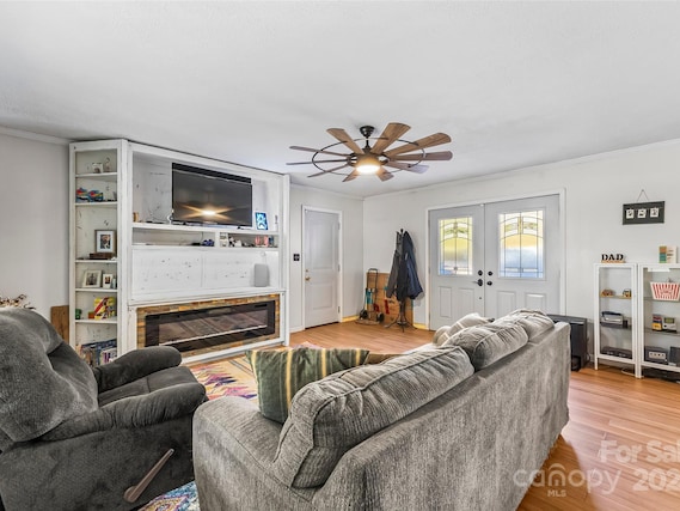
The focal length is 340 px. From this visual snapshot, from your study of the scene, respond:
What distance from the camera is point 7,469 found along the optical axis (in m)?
1.32

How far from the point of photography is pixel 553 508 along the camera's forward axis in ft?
5.62

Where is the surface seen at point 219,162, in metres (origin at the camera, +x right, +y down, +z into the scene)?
(-1.46, -1.12, 4.17)

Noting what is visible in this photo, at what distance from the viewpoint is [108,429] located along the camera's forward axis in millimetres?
1487

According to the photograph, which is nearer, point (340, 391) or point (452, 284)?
point (340, 391)

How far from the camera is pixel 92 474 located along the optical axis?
145cm

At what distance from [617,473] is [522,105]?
97.8 inches

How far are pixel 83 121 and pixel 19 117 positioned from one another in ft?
1.62

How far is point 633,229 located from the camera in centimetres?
366

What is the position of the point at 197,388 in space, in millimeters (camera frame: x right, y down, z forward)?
(-702, 656, 1706)

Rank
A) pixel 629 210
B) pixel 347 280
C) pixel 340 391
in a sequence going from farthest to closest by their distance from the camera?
pixel 347 280, pixel 629 210, pixel 340 391

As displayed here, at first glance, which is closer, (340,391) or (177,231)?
(340,391)

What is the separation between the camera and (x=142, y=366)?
2.24 meters

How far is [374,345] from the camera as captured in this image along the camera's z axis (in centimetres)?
472

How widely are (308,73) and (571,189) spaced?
3543mm

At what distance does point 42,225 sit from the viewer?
339 centimetres

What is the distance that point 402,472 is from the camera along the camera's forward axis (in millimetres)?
865

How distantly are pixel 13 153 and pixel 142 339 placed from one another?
2114 millimetres

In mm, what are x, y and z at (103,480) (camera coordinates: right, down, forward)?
(-1012, 962, 1480)

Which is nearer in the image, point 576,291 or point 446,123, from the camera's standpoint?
point 446,123

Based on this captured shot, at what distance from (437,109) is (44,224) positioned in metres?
3.83

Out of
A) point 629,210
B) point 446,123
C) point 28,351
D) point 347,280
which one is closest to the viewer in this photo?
point 28,351

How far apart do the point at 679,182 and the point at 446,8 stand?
11.2 feet
